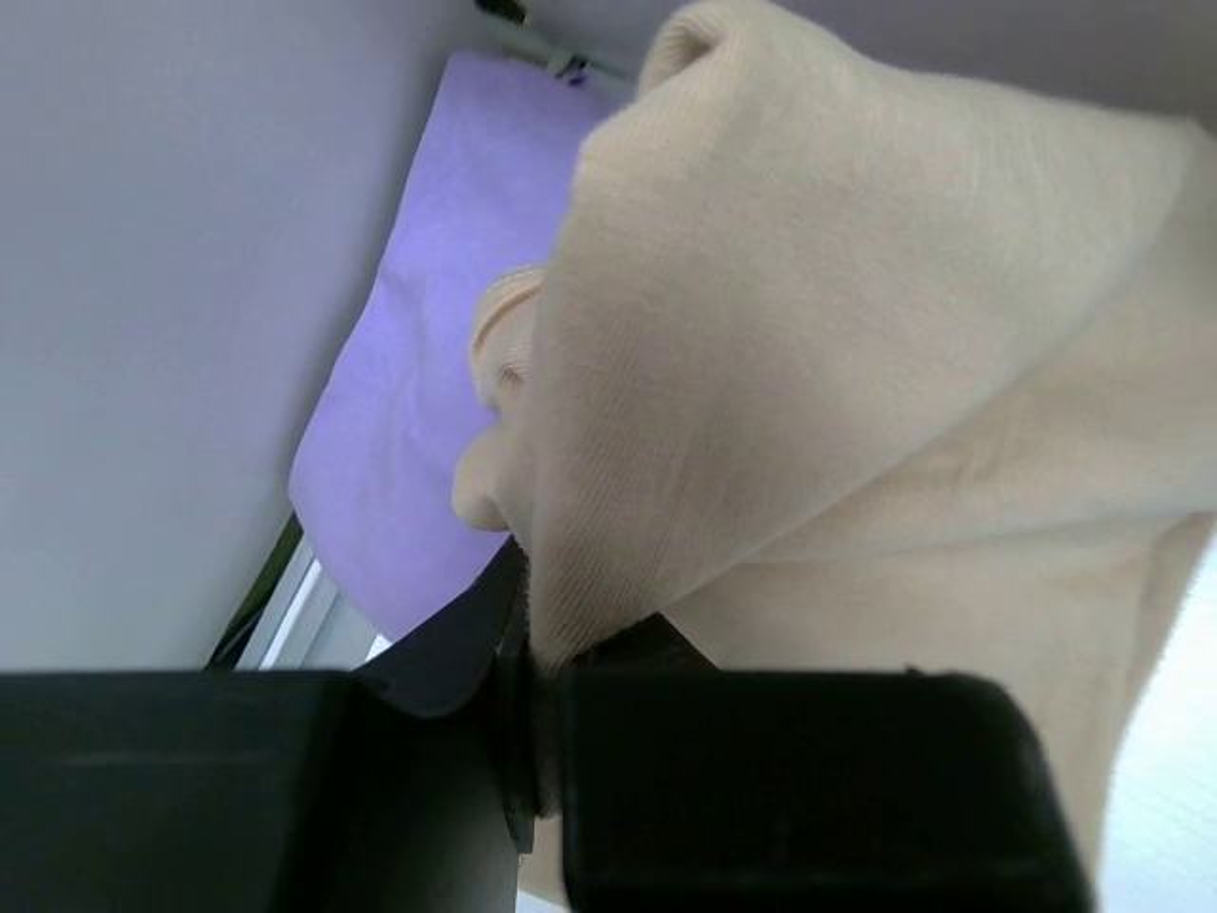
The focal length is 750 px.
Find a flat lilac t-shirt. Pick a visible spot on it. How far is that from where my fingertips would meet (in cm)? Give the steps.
Where the fingertips would meet: pixel (567, 548), depth ≈ 14.9 cm
Flat lilac t-shirt: pixel (428, 324), depth ≈ 30.0 cm
Ahead = object depth - fingertip depth = 30.0 - 14.9 = 15.1 cm
Right of the fingertips ≈ -6.1 cm
Down from the fingertips ≈ -7.3 cm
Straight-line distance = sqrt(ahead^2 + right^2 + down^2) = sqrt(15.1^2 + (-6.1)^2 + (-7.3)^2) = 17.8 cm
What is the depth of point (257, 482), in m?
0.341
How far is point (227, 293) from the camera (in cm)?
27.2
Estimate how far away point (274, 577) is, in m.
0.367
